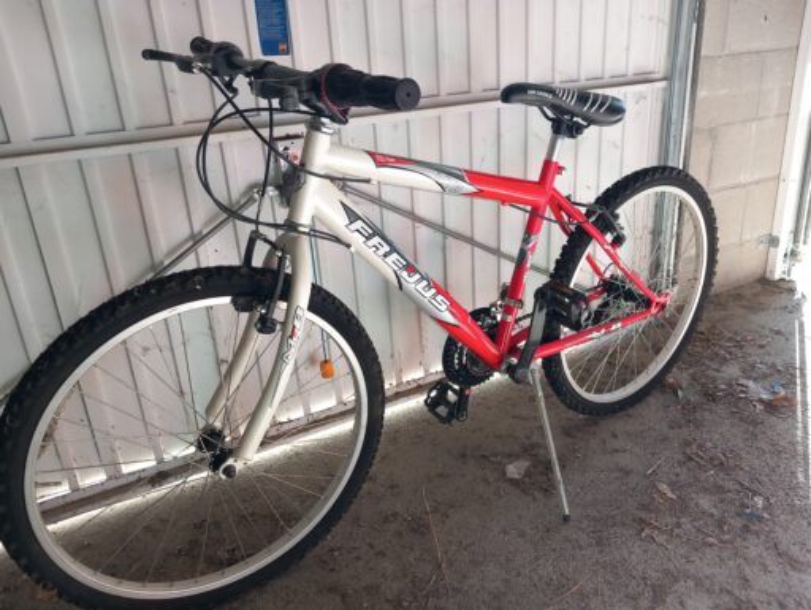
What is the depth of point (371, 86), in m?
0.692
